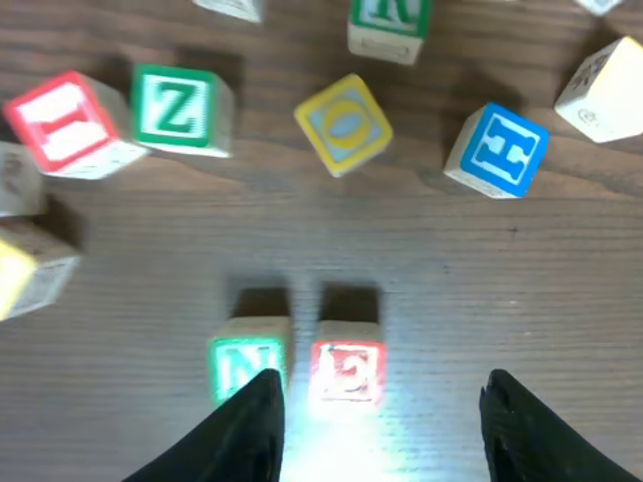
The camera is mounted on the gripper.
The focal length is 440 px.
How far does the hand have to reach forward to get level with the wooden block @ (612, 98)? It's 11.8cm.
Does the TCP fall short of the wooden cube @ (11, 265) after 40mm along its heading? yes
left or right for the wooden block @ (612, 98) Right, as far as I can tell.
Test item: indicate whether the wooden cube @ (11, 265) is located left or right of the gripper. The wooden cube @ (11, 265)? left.
